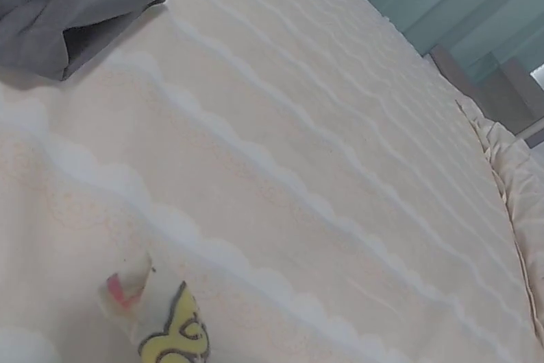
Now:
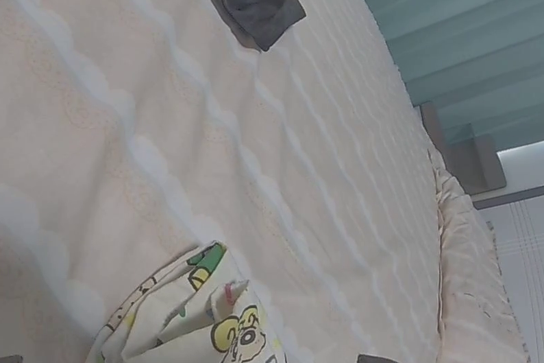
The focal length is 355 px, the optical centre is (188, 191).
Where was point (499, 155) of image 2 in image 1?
[533, 76]
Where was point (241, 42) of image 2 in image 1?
[13, 86]
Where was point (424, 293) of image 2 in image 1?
[509, 303]
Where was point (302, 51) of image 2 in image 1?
[196, 43]
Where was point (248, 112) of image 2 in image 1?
[7, 235]
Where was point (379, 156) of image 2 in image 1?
[394, 147]
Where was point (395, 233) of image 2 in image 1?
[449, 254]
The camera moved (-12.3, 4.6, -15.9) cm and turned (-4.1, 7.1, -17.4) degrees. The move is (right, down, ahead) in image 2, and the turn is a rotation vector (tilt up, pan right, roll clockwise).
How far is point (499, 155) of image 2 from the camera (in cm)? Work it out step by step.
Match in image 1: (533, 76)
Lens distortion: too large to triangulate
Estimated depth ≈ 131.2 cm
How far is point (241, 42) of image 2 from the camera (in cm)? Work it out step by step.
Match in image 1: (13, 86)
Lens distortion: too large to triangulate
Estimated depth ≈ 28.6 cm
